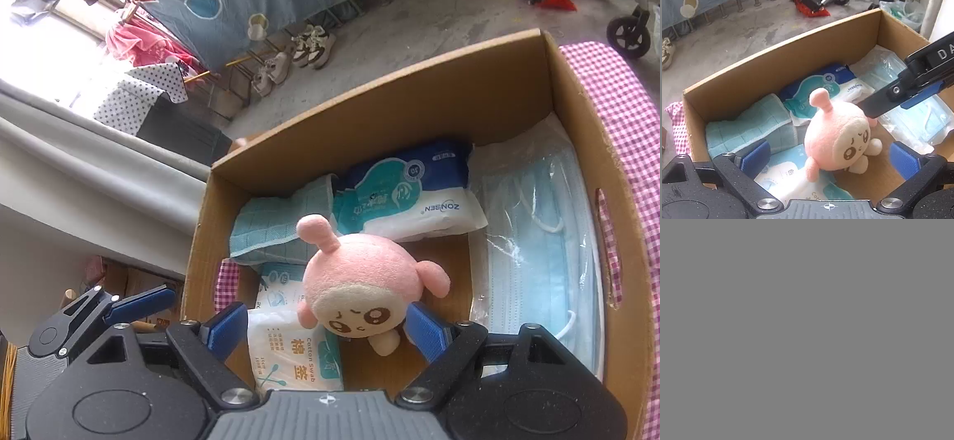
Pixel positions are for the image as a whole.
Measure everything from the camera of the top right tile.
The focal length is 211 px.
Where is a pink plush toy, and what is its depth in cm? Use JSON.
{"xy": [839, 136], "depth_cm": 23.1}
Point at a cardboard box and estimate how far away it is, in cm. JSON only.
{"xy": [785, 55], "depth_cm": 29.8}
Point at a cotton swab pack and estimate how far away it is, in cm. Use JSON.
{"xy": [788, 178], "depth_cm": 24.7}
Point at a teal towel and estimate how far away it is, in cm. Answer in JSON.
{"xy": [749, 125], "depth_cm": 27.3}
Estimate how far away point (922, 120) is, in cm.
30.3
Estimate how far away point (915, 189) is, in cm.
6.6
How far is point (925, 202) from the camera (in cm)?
5.7
